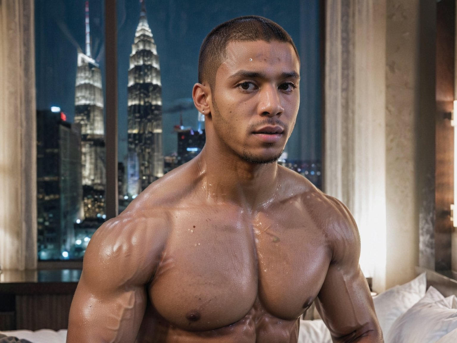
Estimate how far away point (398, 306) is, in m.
2.109
